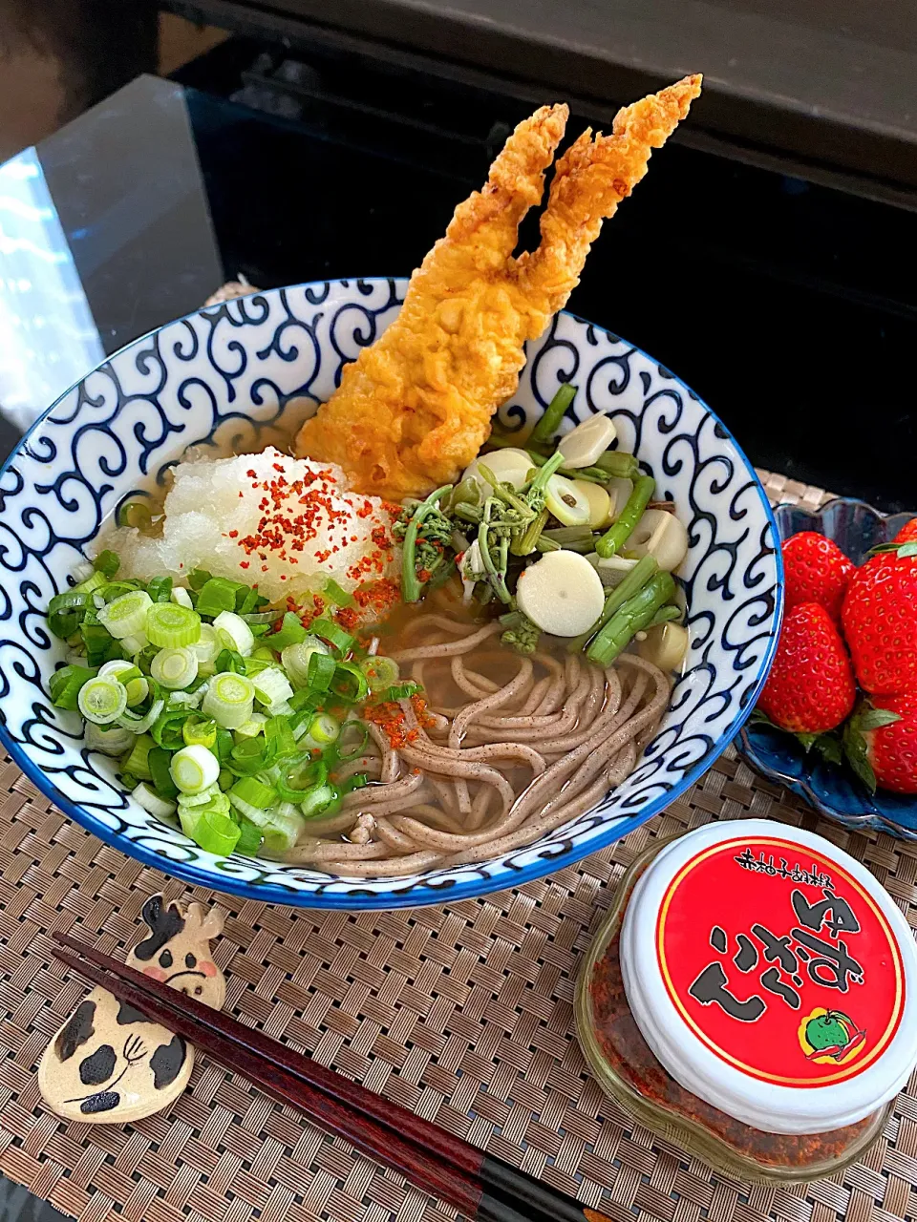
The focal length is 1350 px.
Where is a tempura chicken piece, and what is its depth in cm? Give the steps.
Position in the image: (483, 304)
Endpoints: (351, 479), (693, 76)
Span in pixels = sqrt((693 - 351)**2 + (479 - 76)**2) = 529 px
Real span ~ 14.0 cm
Distance from the camera = focal length * real span / span in pixels = 1350 * 14.0 / 529 = 35.7 cm
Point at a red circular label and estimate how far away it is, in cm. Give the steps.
Position in the image: (779, 962)
Endpoints: (686, 864), (874, 1060)
Span in pixels = sqrt((874 - 686)**2 + (1060 - 864)**2) = 272 px
Real span ~ 5.6 cm
Distance from the camera = focal length * real span / span in pixels = 1350 * 5.6 / 272 = 27.8 cm
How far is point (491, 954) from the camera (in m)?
0.302
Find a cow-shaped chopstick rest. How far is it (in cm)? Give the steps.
Position in the image: (121, 1035)
Endpoints: (74, 1118), (209, 911)
Span in pixels = sqrt((209 - 74)**2 + (1118 - 911)**2) = 247 px
Real span ~ 5.2 cm
Distance from the camera = focal length * real span / span in pixels = 1350 * 5.2 / 247 = 28.4 cm
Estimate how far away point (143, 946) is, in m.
0.301
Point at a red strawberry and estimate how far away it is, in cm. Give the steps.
Position in the image: (808, 675)
Endpoints: (807, 745), (813, 602)
Span in pixels = sqrt((813 - 807)**2 + (745 - 602)**2) = 143 px
Real span ~ 3.4 cm
Distance from the camera = focal length * real span / span in pixels = 1350 * 3.4 / 143 = 32.1 cm
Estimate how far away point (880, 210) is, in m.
0.452
